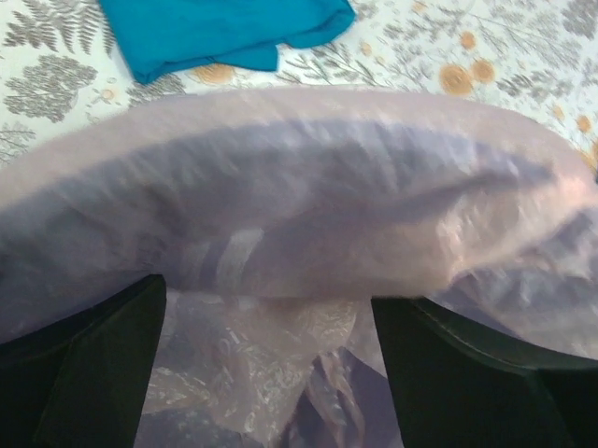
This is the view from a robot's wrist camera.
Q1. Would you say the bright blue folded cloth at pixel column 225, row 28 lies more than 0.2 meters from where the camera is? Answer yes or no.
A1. Yes.

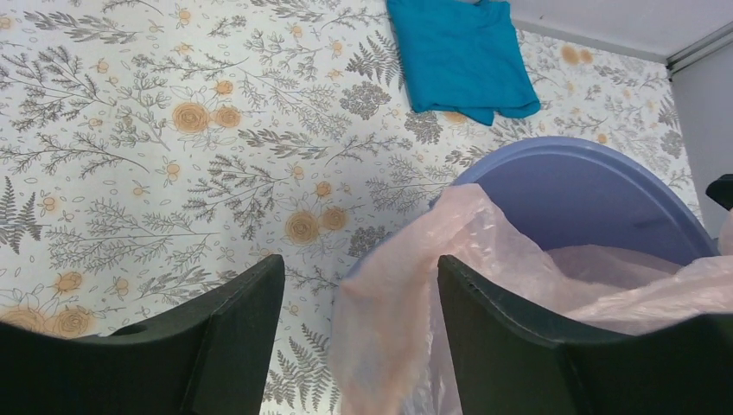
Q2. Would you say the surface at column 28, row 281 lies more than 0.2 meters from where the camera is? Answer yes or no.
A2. Yes.

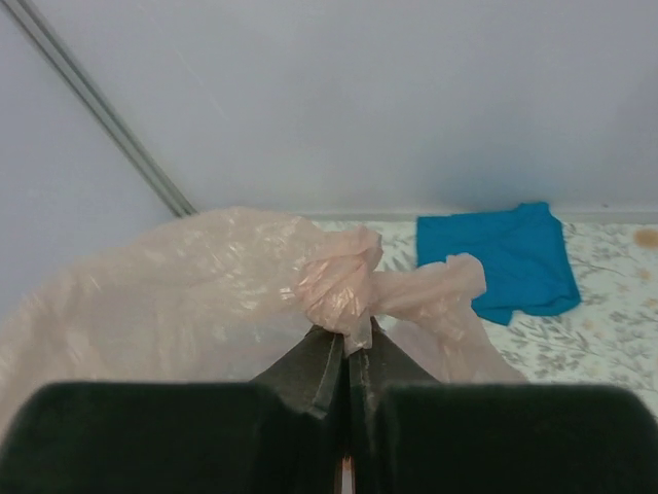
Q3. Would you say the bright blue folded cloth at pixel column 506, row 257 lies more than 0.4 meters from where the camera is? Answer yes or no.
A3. Yes.

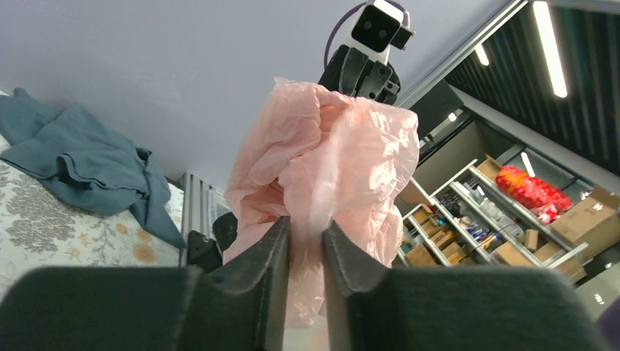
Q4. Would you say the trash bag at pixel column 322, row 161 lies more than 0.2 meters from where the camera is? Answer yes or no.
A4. No.

